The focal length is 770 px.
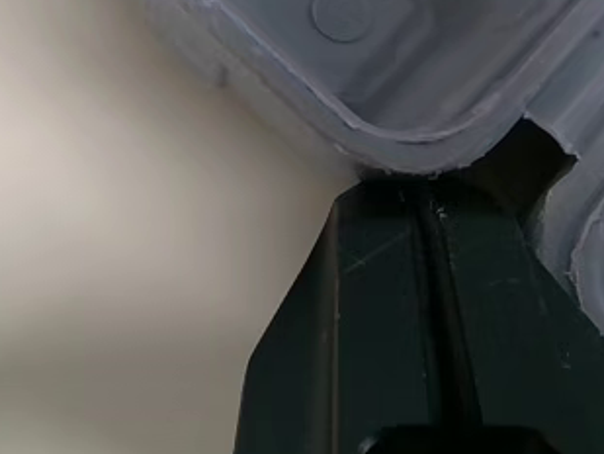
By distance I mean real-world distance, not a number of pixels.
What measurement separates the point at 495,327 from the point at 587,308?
0.028m

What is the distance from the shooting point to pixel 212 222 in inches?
3.71

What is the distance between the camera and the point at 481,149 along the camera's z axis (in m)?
0.082

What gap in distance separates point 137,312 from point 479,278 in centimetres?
4.5

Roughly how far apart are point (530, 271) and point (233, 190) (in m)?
0.039

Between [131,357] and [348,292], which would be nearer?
[348,292]

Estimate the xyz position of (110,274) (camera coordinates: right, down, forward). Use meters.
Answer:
(-0.023, 0.006, 0.096)

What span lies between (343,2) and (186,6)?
0.088ft

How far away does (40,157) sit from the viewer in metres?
0.096

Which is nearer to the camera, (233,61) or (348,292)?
(348,292)

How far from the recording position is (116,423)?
0.307 feet

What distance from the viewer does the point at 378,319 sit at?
0.206 feet

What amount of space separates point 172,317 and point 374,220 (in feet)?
0.107

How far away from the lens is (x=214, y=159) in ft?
0.308

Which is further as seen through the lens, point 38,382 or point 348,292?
point 38,382

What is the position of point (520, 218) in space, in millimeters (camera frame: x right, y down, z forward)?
(24, -1, 84)

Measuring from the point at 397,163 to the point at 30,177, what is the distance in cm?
4.7

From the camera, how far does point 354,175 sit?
0.084 metres

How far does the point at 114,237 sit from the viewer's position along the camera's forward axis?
0.096 meters

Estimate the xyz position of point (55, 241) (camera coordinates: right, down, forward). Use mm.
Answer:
(-30, 2, 96)

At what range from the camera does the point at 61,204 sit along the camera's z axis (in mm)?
96
